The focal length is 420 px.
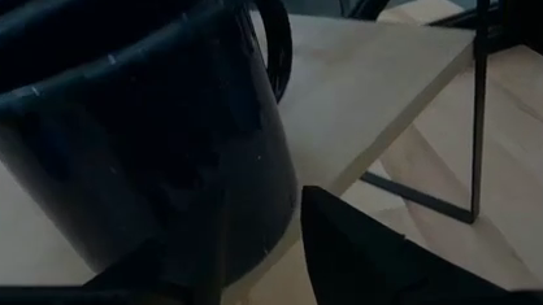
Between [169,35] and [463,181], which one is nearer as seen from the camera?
[169,35]

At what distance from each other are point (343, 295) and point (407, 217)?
0.26 meters

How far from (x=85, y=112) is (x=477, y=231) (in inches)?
11.38

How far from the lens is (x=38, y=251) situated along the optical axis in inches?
7.15

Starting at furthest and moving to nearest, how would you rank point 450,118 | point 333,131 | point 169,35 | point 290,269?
point 450,118 > point 290,269 > point 333,131 > point 169,35

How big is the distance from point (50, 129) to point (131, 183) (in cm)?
2.4

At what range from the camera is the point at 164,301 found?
48 mm

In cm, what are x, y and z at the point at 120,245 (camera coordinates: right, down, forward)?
(-4.3, 2.7, 11.7)

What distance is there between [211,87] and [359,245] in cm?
5.3

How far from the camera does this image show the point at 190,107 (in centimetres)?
10.2

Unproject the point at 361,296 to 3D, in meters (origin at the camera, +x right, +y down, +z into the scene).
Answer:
(0.015, 0.024, 0.072)

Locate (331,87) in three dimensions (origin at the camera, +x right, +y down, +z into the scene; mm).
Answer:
(31, -34, 222)

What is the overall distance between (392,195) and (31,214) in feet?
0.86

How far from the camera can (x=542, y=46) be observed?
439 mm

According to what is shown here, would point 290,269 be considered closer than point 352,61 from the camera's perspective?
No

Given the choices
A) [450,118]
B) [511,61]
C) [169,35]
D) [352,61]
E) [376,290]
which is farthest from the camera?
[511,61]

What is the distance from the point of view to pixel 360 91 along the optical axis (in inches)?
8.31

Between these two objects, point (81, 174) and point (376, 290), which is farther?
point (81, 174)

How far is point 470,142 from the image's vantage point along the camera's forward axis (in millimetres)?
373

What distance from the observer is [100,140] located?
0.10 m

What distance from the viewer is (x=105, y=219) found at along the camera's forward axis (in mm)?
111

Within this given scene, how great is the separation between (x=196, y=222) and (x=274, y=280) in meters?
0.24

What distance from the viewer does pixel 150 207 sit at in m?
0.11
